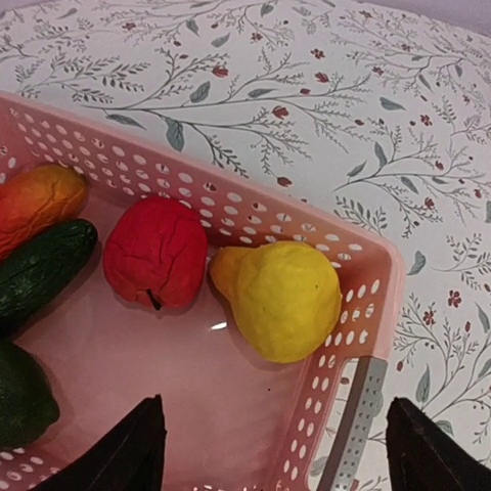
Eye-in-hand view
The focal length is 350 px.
With the camera turning leftward, would whatever is at the centre of the current view leave the shot earlier or later than the dark green cucumber @ x=17, y=281? Answer in JSON.
=> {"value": "earlier"}
If a tag for the gripper must sit beside it facing the dark green cucumber @ x=17, y=281, should it go on the gripper's right or left side? Answer in JSON.
=> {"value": "left"}
